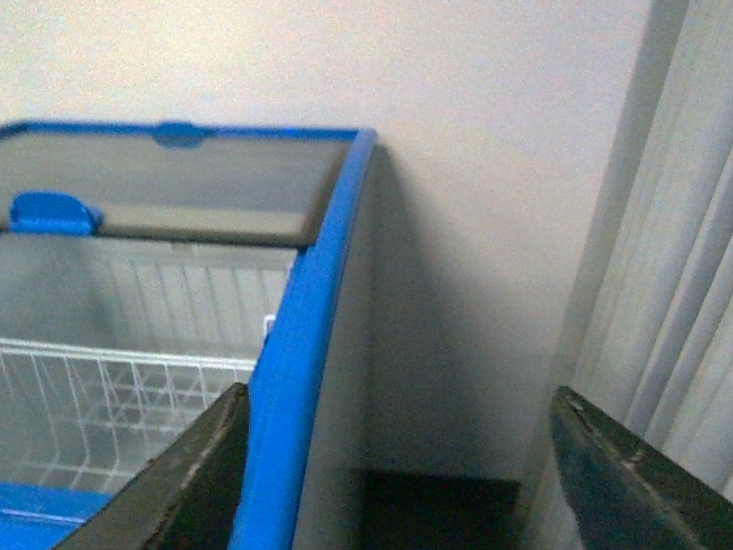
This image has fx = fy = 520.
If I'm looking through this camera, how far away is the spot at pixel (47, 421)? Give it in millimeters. 635 millimeters.
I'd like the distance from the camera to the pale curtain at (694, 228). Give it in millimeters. 476 millimeters.
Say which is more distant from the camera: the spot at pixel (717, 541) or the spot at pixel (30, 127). The spot at pixel (30, 127).
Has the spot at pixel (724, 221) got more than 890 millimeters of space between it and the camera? No.
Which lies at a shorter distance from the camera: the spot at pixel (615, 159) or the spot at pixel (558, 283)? The spot at pixel (615, 159).
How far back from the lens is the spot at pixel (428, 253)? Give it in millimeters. 742 millimeters.
